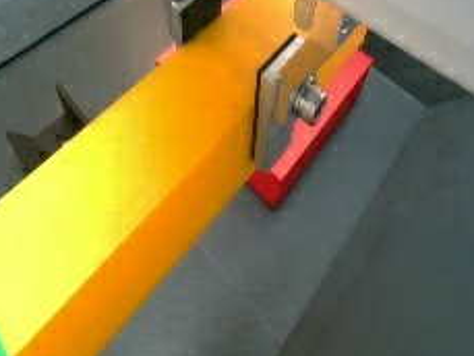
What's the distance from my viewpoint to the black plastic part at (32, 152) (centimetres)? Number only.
43.6
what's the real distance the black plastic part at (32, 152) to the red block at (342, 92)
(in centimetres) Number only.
43.2
